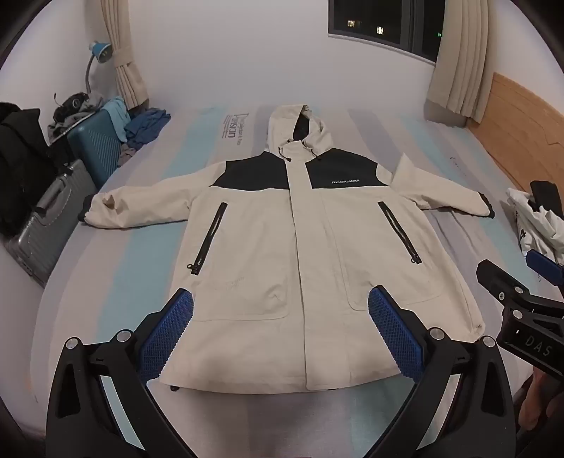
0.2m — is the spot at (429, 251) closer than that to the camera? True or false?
false
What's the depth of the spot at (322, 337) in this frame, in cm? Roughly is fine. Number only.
29
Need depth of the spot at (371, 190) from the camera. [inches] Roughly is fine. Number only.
20
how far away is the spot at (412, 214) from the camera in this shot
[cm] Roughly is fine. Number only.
44
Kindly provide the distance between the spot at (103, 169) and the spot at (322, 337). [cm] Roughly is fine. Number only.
95
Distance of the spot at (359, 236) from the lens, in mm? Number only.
418
